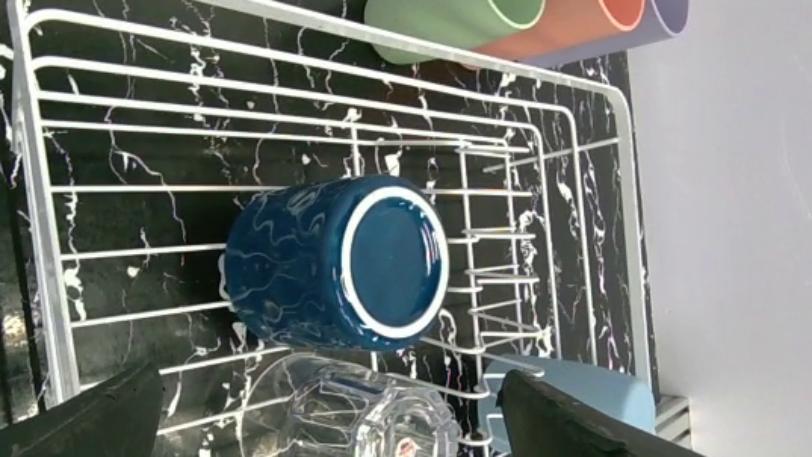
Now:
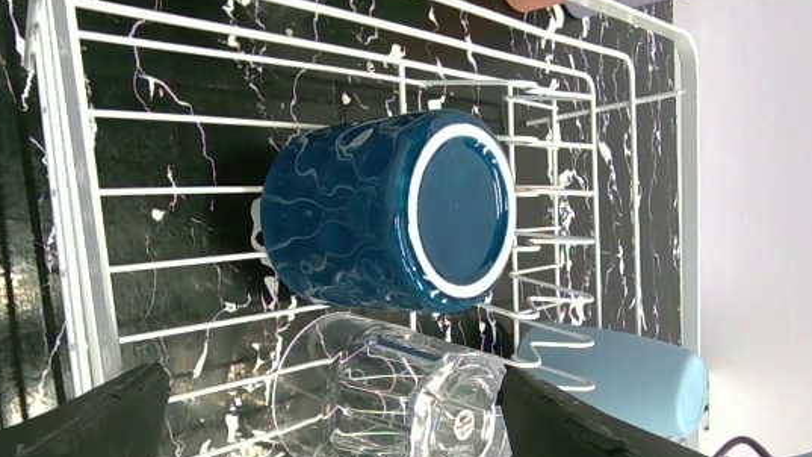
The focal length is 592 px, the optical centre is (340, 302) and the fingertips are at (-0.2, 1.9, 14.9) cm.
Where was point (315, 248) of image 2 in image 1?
[269, 298]
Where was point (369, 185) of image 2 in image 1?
[310, 242]
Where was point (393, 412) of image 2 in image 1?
[347, 444]
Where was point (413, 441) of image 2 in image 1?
out of view
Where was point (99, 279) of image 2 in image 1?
[80, 330]
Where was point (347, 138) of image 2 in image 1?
[294, 200]
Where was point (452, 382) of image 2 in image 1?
[391, 413]
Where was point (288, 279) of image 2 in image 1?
[251, 325]
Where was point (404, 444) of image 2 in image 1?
out of view
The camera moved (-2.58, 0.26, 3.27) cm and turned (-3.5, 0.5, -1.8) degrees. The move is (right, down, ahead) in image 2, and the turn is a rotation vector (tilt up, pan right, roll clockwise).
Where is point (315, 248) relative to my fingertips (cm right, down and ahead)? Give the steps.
Same point in image 1: (269, 298)
Lens distortion: small
With the camera's turn undone = (269, 298) rotated by (3.5, -0.5, 1.8) degrees = (264, 259)
Shift in x = 264 - 315 = -51 px
Pixels from centre = 264 - 340 = -76 px
Depth = (focal length * move right - pixels from centre * move ahead) / shift = (592 * (-2.58) - (-76) * 3.27) / (-51) = (-1527.36 - (-248.52)) / (-51) = -1278.84 / (-51) = 25.1 cm
Right of the camera = (x - centre x) * depth / focal length = (315 - 340) * 25.1 / 592 = -1.1 cm
Down from the camera = (y - centre y) * depth / focal length = (248 - 302) * 25.1 / 592 = -2.3 cm
Offset = (right, down, depth) - fingertips = (-1.1, -2.3, 25.1) - (-0.2, 1.9, 14.9) = (-0.9, -4.2, 10.2) cm
Between the fingers? no
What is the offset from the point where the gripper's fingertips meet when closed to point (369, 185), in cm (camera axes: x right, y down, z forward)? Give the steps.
Same point in image 1: (310, 242)
Lens distortion: small
With the camera's turn undone = (310, 242) rotated by (3.5, -0.5, 1.8) degrees = (307, 204)
Shift in x = 307 - 369 = -62 px
Pixels from centre = 307 - 340 = -33 px
Depth = (focal length * move right - pixels from centre * move ahead) / shift = (592 * (-2.58) - (-33) * 3.27) / (-62) = (-1527.36 - (-107.91)) / (-62) = -1419.45 / (-62) = 22.9 cm
Right of the camera = (x - centre x) * depth / focal length = (369 - 340) * 22.9 / 592 = 1.1 cm
Down from the camera = (y - centre y) * depth / focal length = (185 - 302) * 22.9 / 592 = -4.5 cm
Offset = (right, down, depth) - fingertips = (1.1, -4.5, 22.9) - (-0.2, 1.9, 14.9) = (1.3, -6.4, 8.0) cm
Between the fingers? no
